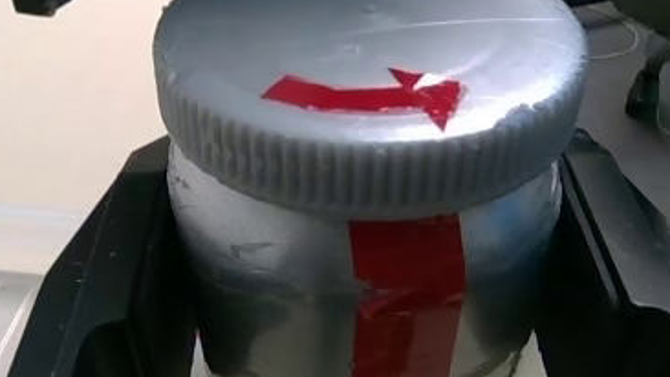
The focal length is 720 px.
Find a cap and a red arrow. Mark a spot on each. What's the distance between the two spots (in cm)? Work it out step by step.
Cap: pixel (359, 77), depth ≈ 8.7 cm
Red arrow: pixel (440, 96), depth ≈ 8.4 cm
Gap across the image ≈ 0.9 cm
Depth gap = 8.7 - 8.4 = 0.3 cm
Straight-line distance = √(gap across the image² + depth gap²) = √(0.9² + 0.3²) = 0.9 cm
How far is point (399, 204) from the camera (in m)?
0.081
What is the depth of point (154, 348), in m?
0.092
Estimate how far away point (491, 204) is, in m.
0.088
